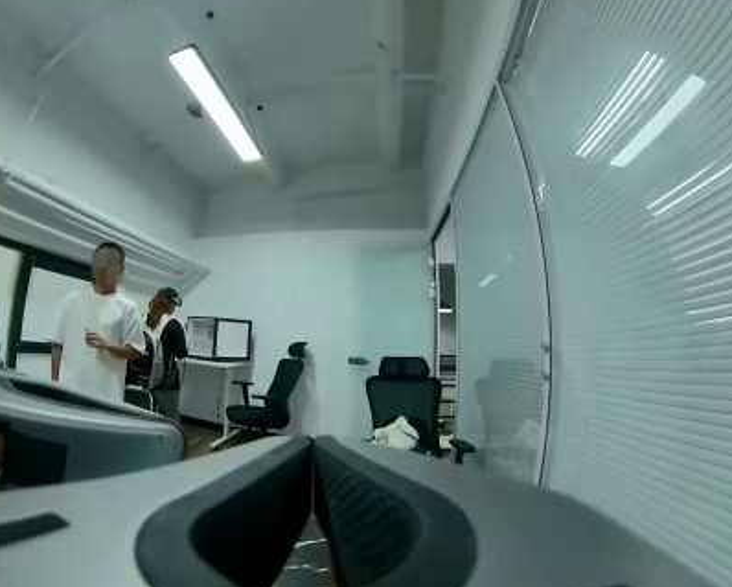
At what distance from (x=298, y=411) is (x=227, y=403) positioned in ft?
2.645

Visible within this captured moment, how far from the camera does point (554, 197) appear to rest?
2.861ft

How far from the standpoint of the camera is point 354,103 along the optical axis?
2.577 m

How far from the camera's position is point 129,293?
242.2 cm

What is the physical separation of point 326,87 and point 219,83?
3.686 ft

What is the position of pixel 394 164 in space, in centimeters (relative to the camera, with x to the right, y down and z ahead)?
(39.4, -160.9, 335.1)

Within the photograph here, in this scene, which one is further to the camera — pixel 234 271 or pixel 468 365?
pixel 234 271

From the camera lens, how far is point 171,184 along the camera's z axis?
9.483ft

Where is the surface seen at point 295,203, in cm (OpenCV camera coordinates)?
(-88.6, -117.7, 339.7)

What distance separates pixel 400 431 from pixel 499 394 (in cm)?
63.1

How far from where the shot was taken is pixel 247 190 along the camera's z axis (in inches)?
138.25

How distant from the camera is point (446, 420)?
2.925 metres

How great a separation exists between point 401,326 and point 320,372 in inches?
39.55

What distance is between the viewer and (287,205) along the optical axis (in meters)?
3.400

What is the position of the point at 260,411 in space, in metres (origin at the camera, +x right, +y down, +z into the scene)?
(-0.997, 1.160, 2.425)

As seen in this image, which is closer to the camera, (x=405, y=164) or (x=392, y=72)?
(x=392, y=72)

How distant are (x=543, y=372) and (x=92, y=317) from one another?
78.85 inches

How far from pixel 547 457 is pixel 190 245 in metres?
4.156

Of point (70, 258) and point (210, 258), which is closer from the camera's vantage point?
point (70, 258)

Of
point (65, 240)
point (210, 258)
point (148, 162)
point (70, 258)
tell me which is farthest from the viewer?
point (210, 258)

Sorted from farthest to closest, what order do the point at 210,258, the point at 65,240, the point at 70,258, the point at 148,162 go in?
the point at 210,258 > the point at 148,162 > the point at 70,258 > the point at 65,240

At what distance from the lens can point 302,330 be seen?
3029mm

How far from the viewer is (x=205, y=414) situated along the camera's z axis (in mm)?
2859
